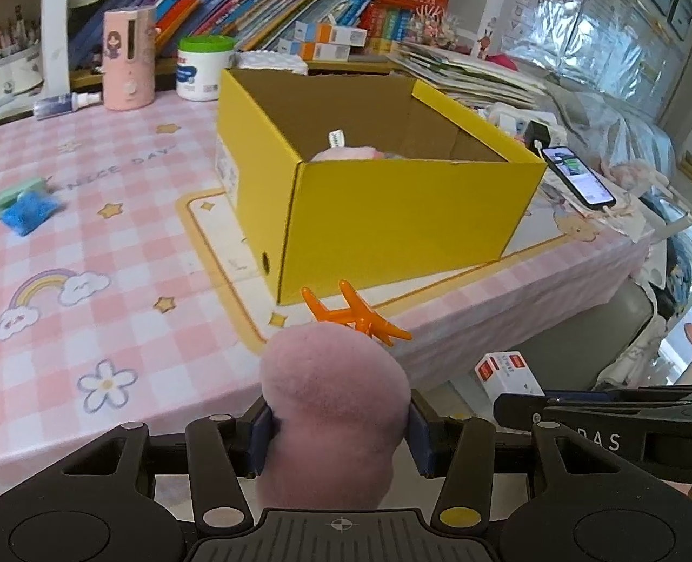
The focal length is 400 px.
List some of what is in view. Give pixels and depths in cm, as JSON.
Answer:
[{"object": "pink checked tablecloth", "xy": [45, 275], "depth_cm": 26.8}, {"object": "open yellow cardboard box", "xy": [375, 210], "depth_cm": 27.1}, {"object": "phone", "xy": [577, 180], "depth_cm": 61.7}, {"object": "white tub", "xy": [204, 67], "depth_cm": 54.1}, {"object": "pink plush toy", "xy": [334, 415], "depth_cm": 11.5}, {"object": "staple box", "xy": [506, 374], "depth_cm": 21.5}]

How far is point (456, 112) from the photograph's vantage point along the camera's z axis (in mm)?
409

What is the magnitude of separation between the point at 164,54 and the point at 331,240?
634 millimetres

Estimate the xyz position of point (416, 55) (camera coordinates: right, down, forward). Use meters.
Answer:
(0.148, -0.481, 0.757)

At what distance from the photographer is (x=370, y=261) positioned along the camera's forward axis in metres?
0.309

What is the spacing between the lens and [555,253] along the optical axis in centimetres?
45.3

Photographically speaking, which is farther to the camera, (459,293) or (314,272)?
(459,293)

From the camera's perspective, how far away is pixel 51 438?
0.181 meters

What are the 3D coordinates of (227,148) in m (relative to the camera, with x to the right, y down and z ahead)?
(-0.113, -0.127, 0.361)

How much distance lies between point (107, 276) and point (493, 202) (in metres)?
0.327

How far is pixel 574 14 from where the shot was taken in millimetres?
1329

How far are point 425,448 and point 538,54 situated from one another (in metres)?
1.874

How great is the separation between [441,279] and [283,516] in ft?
1.053

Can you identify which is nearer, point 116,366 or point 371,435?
point 371,435

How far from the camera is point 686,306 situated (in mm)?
1350

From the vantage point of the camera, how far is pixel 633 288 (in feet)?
2.536

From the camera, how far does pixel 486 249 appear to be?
0.375 m

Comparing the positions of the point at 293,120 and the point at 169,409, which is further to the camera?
the point at 293,120
